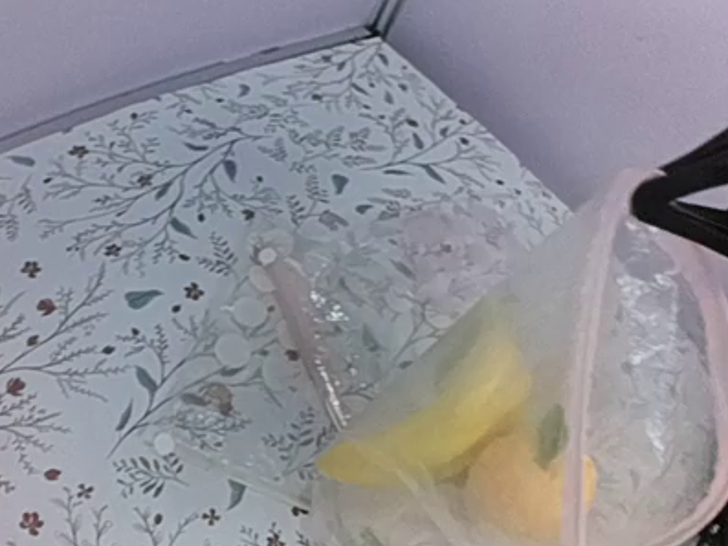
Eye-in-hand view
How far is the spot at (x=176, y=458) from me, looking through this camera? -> 43.3 cm
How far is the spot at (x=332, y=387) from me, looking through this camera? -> 51.7 cm
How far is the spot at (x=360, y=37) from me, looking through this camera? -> 87.5 cm
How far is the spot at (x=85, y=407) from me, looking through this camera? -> 42.7 cm
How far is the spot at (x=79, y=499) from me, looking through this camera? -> 38.8 cm
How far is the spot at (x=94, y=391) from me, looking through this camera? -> 43.7 cm
